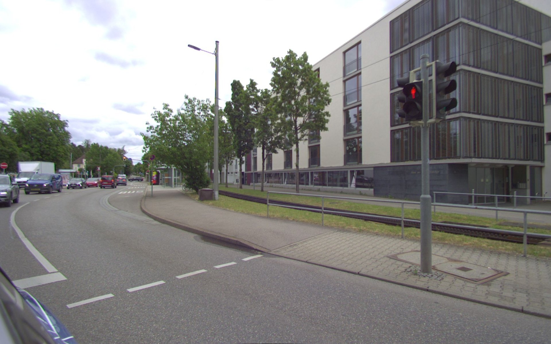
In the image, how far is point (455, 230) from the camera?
30.1 ft

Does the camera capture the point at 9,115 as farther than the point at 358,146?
Yes

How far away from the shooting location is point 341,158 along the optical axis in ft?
88.8

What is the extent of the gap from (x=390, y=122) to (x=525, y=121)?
8.31 m

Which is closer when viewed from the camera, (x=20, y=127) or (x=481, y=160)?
(x=481, y=160)

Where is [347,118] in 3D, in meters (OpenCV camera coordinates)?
(7.76, -5.22, 29.09)

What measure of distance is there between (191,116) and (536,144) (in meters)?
23.6

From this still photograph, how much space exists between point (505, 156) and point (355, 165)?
959 cm

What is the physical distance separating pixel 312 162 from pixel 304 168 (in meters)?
1.28

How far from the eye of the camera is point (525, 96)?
754 inches

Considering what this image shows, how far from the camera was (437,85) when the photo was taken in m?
4.29

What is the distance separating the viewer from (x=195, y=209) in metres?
12.8

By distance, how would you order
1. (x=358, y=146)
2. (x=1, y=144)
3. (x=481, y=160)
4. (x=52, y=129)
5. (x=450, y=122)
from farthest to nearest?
(x=52, y=129), (x=1, y=144), (x=358, y=146), (x=450, y=122), (x=481, y=160)

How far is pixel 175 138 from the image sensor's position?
20.7 metres

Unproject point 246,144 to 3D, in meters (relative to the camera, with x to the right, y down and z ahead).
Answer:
(-2.83, -2.99, 32.71)

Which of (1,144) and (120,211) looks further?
(1,144)

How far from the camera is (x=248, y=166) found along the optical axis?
52008 mm

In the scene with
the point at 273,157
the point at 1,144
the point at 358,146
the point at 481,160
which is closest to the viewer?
the point at 481,160

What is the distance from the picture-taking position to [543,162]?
679 inches

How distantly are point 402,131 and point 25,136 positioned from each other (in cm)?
7914

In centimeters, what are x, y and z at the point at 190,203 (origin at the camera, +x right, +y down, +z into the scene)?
(-450, 175, 1587)

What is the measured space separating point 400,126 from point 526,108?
7.92 m

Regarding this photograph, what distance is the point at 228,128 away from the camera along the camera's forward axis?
37.4m
